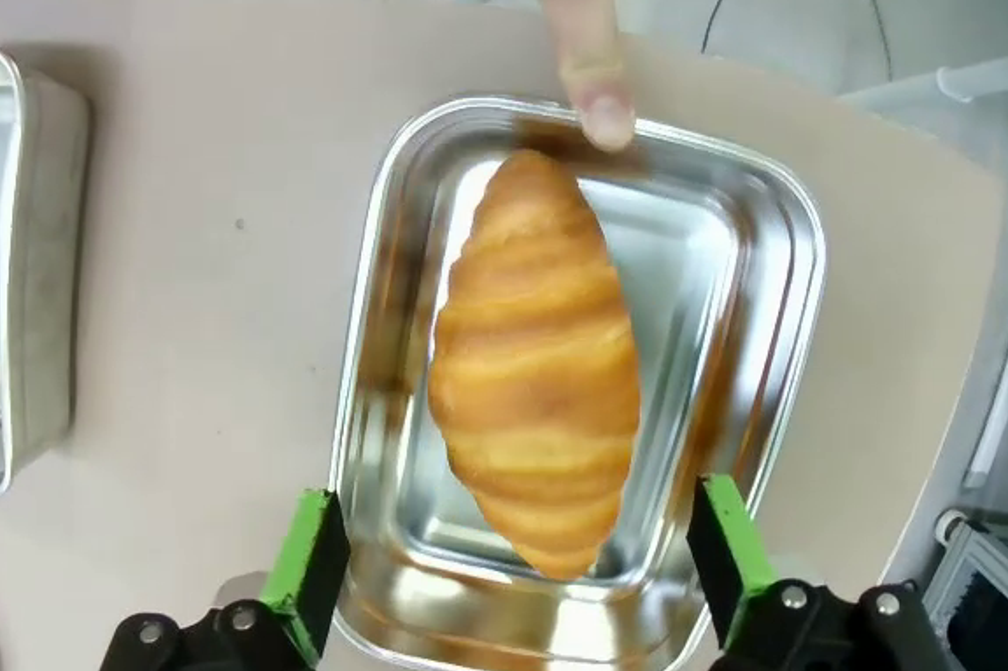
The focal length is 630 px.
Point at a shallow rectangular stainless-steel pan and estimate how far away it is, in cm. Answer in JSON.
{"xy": [712, 225], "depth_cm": 21.0}
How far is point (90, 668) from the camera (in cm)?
28.7
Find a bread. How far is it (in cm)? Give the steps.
Pixel: (537, 360)
Opposite edges: (432, 365), (637, 365)
Size in pixels = 637 - 432 = 205 px
Real size: about 6.1 cm
Depth = focal length * real size / size in pixels = 630 * 6.1 / 205 = 18.7 cm
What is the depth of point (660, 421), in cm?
22.8
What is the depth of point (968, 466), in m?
1.110
